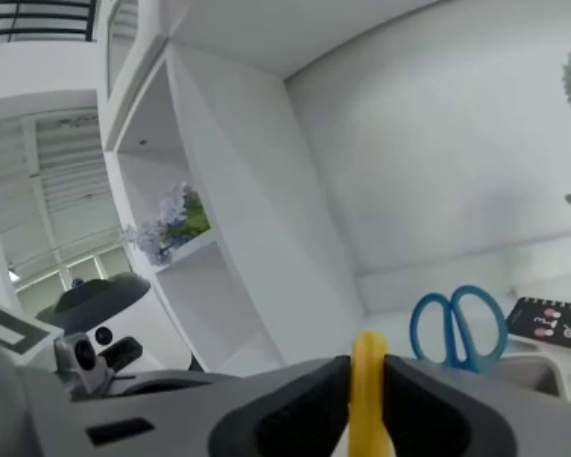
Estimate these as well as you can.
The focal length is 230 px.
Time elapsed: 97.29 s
How far is the spot at (485, 82) from me, looking through this camera, in inches?
8.7 inches
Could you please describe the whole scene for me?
A dark gripper at the bottom of the view holds an upright yellow object, with blue-handled scissors and a black spiral-bound notebook beyond it on the right. White shelving leans across the left side because the camera is tilted, and one shelf holds pale purple flowers with green leaves. Dark and white equipment stands at the far left, with a high ceiling and windows behind it.
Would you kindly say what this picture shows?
A tilted view from a gripper holding a yellow, rod-shaped object in front of a white desk area with shelves, blue-handled scissors and a dark spiral-bound notebook.
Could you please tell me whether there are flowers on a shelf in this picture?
Yes, there are.
What's the camera's distance to the yellow pen at (368, 442), in inches?
3.2 inches
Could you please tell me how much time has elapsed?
97.29 s
